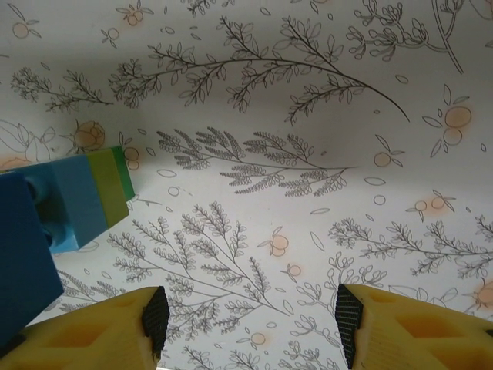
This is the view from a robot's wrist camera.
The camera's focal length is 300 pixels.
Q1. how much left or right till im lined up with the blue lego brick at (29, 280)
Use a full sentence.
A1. To line the gripper up with the blue lego brick at (29, 280), it needs to move 5.2 centimeters to the left.

